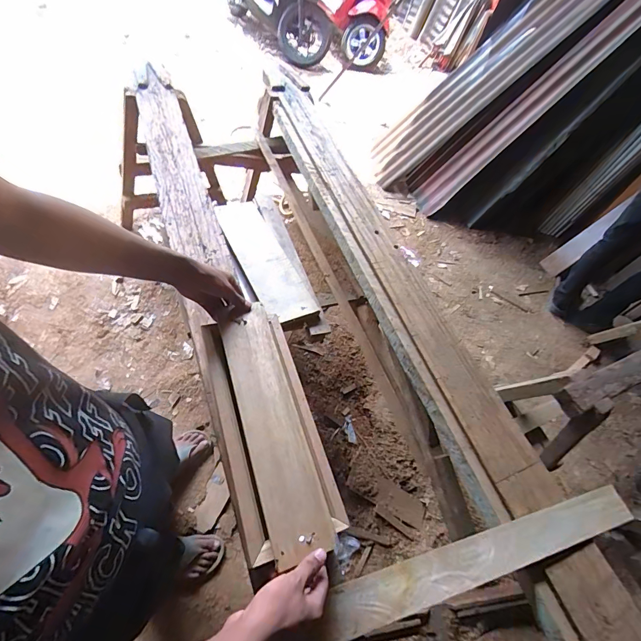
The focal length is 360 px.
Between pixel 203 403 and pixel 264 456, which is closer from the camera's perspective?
pixel 264 456

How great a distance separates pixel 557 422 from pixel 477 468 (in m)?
0.99

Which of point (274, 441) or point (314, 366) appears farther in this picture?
point (314, 366)

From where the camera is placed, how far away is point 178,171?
3.558 feet

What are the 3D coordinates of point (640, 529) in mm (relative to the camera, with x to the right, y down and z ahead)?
(866, 564, 975)

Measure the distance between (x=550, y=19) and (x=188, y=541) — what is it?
2879 millimetres

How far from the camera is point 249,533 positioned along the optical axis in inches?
20.19

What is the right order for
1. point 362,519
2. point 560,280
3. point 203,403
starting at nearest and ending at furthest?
point 362,519
point 203,403
point 560,280

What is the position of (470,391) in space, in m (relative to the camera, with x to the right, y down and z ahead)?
(0.350, 0.166, 0.843)

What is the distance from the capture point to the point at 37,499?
267 millimetres

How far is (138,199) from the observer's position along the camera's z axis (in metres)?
1.64

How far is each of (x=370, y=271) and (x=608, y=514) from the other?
2.446 ft

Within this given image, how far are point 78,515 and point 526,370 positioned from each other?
73.24 inches

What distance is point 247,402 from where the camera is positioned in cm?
59.1

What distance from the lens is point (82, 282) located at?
5.212ft

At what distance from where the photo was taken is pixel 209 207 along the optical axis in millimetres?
1034

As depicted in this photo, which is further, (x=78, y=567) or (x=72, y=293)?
(x=72, y=293)

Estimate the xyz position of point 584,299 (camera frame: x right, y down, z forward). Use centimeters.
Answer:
(144.5, -11.7, 197.5)

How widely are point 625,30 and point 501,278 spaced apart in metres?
1.18

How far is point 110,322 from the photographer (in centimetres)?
153.3

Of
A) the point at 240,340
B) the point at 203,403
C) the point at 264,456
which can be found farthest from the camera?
the point at 203,403

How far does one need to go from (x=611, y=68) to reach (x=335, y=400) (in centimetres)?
192.1

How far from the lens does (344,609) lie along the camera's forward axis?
21.98 inches
